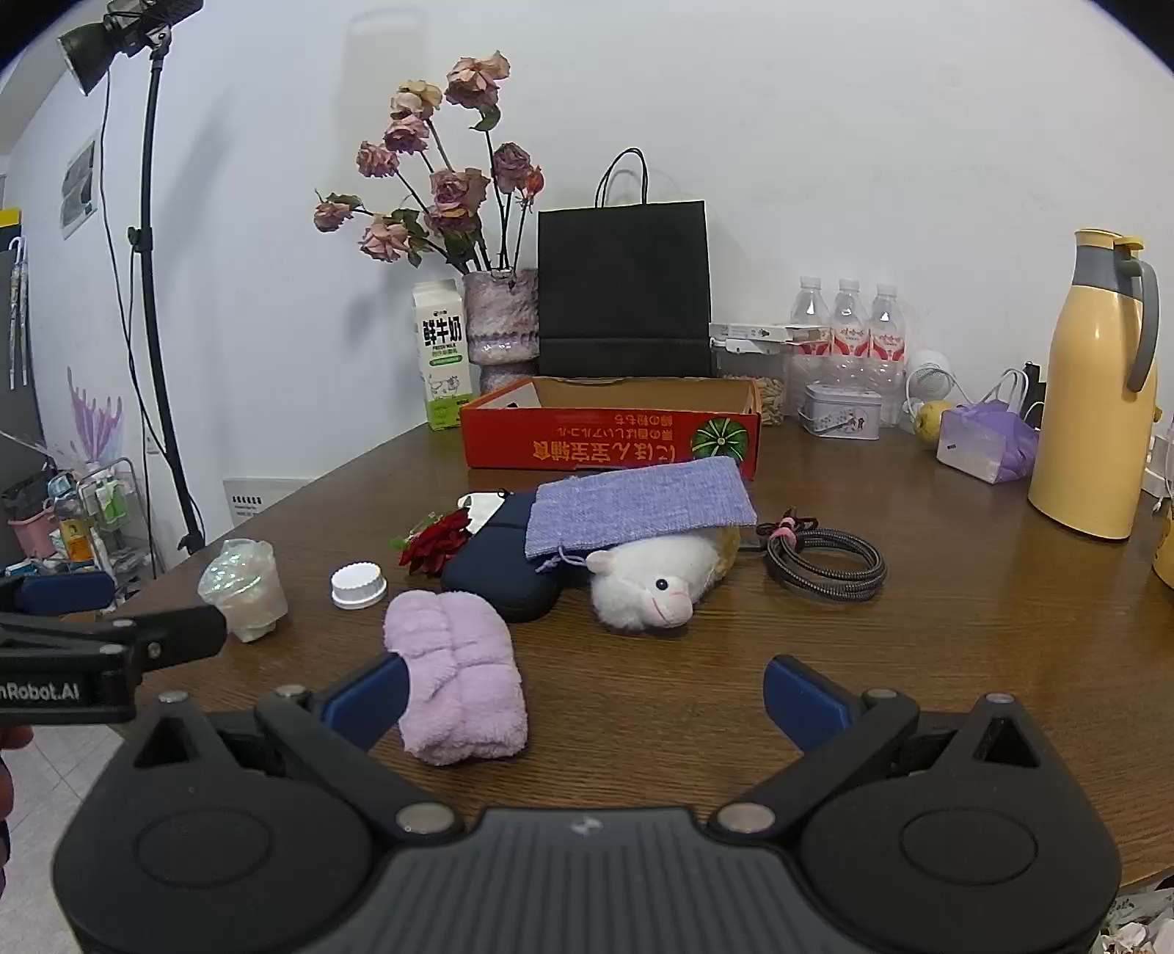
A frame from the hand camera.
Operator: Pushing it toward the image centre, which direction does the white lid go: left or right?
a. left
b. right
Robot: b
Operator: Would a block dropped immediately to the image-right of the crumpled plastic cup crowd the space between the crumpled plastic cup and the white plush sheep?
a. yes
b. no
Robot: a
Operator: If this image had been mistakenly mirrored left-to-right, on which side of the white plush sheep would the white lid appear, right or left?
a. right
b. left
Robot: a
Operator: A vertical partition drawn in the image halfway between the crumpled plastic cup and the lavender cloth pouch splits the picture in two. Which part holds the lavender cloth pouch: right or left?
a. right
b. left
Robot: a
